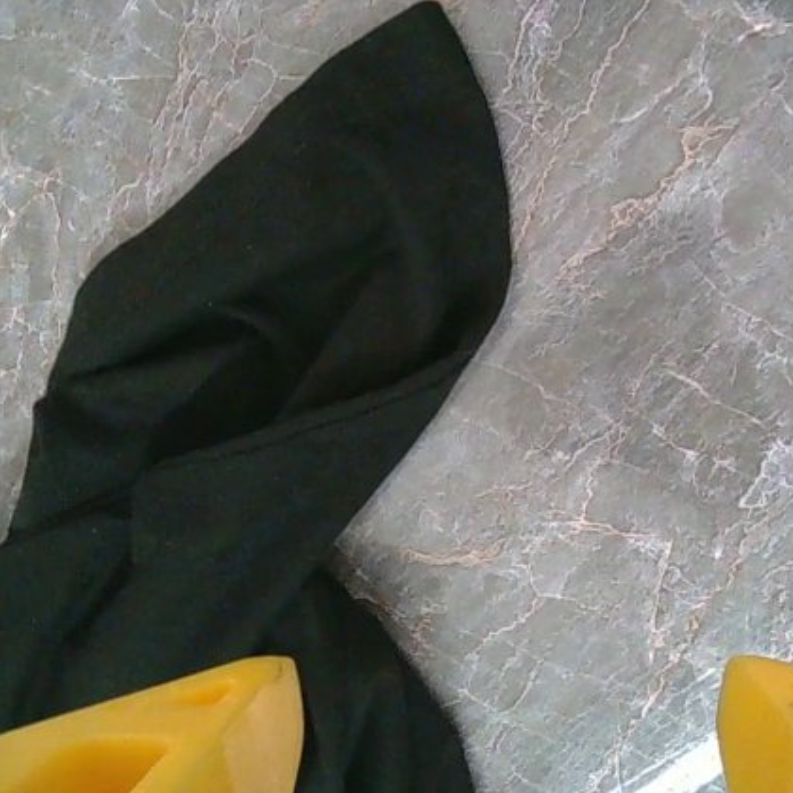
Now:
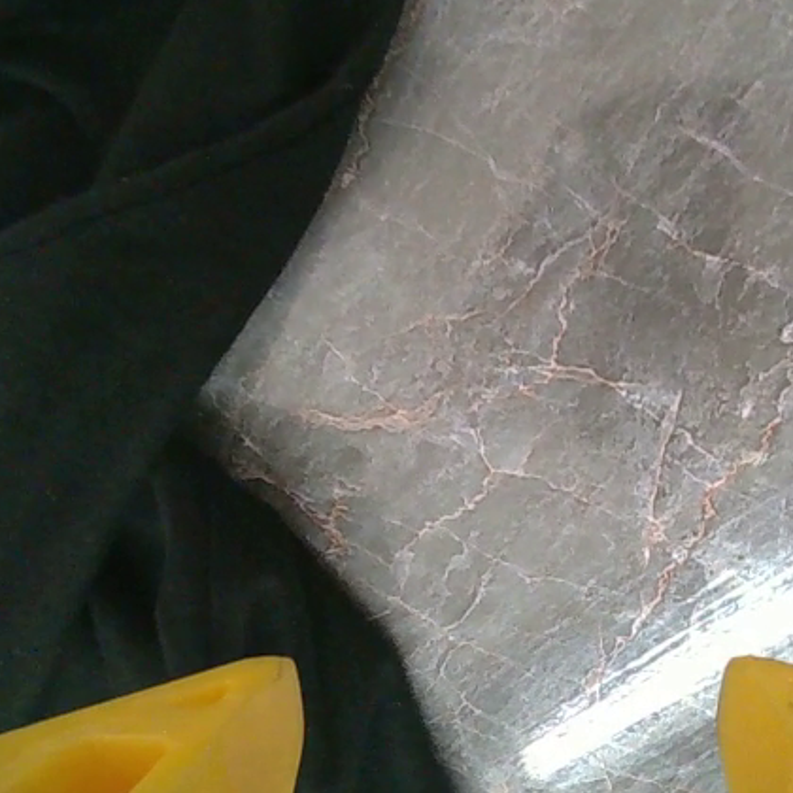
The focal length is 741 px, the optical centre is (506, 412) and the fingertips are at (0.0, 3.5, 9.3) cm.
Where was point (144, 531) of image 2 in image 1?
[282, 638]
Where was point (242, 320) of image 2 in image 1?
[367, 494]
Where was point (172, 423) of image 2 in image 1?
[317, 559]
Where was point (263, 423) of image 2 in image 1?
[371, 559]
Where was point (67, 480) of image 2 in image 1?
[244, 593]
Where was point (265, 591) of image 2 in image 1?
[378, 682]
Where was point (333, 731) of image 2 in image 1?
[412, 792]
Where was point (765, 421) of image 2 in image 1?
[731, 561]
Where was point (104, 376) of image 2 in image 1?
[277, 530]
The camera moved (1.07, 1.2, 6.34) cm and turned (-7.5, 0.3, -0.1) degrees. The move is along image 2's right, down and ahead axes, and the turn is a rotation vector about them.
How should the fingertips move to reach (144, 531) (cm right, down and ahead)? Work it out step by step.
In image 1: (282, 638)
Lens distortion: small
With the camera's turn undone = (282, 638) rotated by (7.5, -0.3, 0.1) degrees = (284, 535)
Shift in x = 284 - 144 = 140 px
Pixels from centre = 284 - 506 = -222 px
Depth = (focal length * move right - pixels from centre * move ahead) / shift = (741 * 1.07 - (-222) * 6.34) / 140 = (792.87 - (-1407.48)) / 140 = 2200.35 / 140 = 15.7 cm
Right of the camera = (x - centre x) * depth / focal length = (144 - 506) * 15.7 / 741 = -7.7 cm
Down from the camera = (y - centre y) * depth / focal length = (531 - 412) * 15.7 / 741 = 2.5 cm
From the fingertips = (right, down, depth) - fingertips = (-7.7, 2.5, 15.7) - (0.0, 3.5, 9.3) = (-7.7, -1.0, 6.4) cm
Would closing now pinch that exact spot? no
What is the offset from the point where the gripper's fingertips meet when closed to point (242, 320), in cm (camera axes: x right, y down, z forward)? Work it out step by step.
In image 1: (367, 494)
Lens distortion: small
With the camera's turn undone = (367, 494) rotated by (7.5, -0.3, 0.1) degrees = (364, 396)
Shift in x = 364 - 242 = 122 px
Pixels from centre = 364 - 506 = -142 px
Depth = (focal length * move right - pixels from centre * move ahead) / shift = (741 * 1.07 - (-142) * 6.34) / 122 = (792.87 - (-900.28)) / 122 = 1693.15 / 122 = 13.9 cm
Right of the camera = (x - centre x) * depth / focal length = (242 - 506) * 13.9 / 741 = -5.0 cm
Down from the camera = (y - centre y) * depth / focal length = (320 - 412) * 13.9 / 741 = -1.7 cm
From the fingertips = (right, down, depth) - fingertips = (-5.0, -1.7, 13.9) - (0.0, 3.5, 9.3) = (-5.0, -5.2, 4.6) cm
Would closing now pinch that exact spot? no
